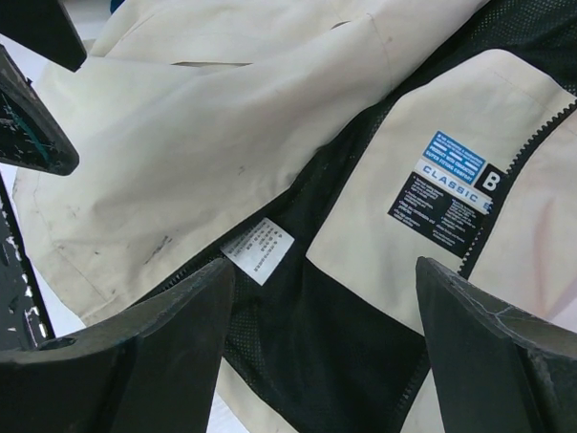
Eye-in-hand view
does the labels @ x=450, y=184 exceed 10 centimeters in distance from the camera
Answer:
Yes
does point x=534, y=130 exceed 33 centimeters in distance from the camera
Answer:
No
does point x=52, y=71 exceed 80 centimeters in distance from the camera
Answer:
No
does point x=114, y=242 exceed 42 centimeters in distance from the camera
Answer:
No
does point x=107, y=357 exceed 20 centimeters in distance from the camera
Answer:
No
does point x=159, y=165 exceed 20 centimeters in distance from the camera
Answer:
Yes
